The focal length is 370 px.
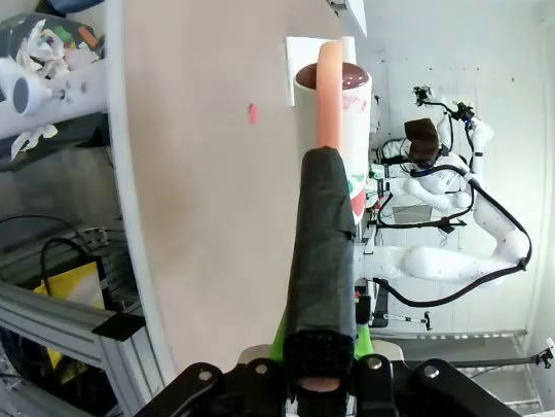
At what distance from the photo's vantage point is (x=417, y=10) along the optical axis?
3.357 meters

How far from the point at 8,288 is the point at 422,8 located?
4.102m

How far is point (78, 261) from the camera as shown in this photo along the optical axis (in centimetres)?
94.0

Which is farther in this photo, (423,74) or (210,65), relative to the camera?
(423,74)

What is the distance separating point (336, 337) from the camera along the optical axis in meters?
0.096

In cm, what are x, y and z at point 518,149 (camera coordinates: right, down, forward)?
(253.5, -61.1, 332.4)

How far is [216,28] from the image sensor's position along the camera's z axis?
31.6 cm

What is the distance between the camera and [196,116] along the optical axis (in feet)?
0.959

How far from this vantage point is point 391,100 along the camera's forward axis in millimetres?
3721

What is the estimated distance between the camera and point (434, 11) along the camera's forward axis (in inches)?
129.57

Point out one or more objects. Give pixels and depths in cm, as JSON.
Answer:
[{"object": "red crumb", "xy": [253, 113], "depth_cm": 40.1}, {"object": "lint roller", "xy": [326, 207], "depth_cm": 13.1}]

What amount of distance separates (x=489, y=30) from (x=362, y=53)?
1427 millimetres

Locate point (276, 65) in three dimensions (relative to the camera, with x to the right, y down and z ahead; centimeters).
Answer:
(-0.2, -19.0, 47.2)

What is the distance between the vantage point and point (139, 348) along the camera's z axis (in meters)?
0.419

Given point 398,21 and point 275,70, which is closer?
point 275,70

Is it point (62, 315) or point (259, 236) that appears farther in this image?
point (62, 315)

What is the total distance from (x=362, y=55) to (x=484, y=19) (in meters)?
1.416

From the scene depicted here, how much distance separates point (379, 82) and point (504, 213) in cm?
292.5
